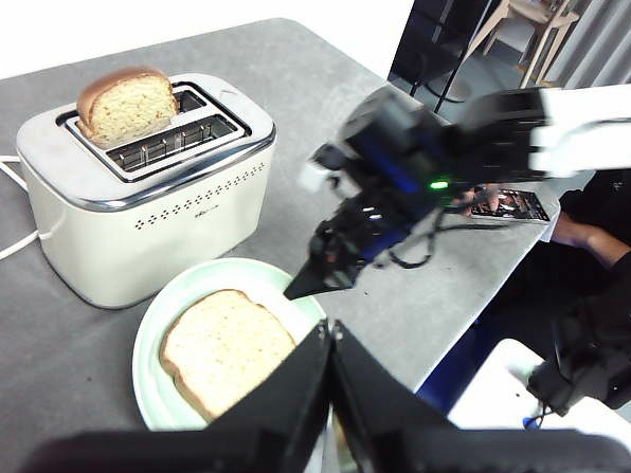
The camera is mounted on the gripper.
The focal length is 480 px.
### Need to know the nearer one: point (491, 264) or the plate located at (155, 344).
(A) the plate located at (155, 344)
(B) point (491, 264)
A

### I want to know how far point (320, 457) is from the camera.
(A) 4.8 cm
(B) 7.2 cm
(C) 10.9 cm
C

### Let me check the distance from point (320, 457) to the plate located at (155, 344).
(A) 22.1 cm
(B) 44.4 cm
B

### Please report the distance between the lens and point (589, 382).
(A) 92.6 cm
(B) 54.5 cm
B

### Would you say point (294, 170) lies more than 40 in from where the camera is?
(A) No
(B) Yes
A

